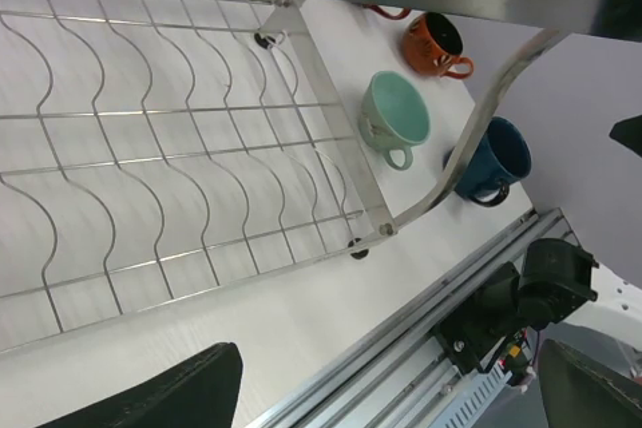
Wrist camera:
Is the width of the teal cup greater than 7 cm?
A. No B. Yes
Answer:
B
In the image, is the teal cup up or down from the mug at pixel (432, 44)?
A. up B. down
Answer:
B
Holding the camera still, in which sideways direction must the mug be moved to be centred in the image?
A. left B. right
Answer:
A
